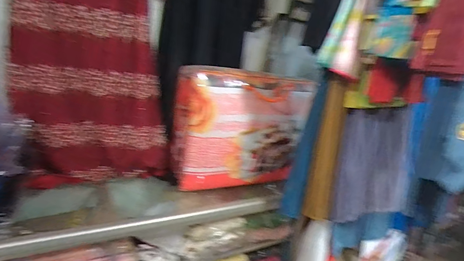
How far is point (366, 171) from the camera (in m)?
0.924
